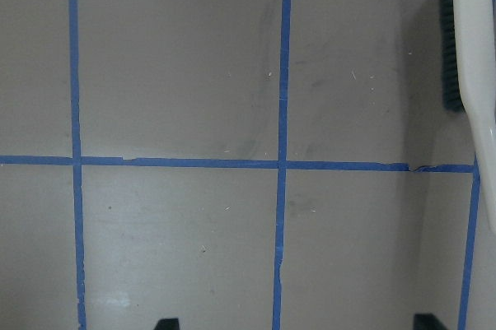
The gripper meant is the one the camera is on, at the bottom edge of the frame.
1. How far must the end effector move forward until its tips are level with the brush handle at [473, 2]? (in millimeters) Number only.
256
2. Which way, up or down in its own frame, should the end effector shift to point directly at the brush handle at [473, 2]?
up
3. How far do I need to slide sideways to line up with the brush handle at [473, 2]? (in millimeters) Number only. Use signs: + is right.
198
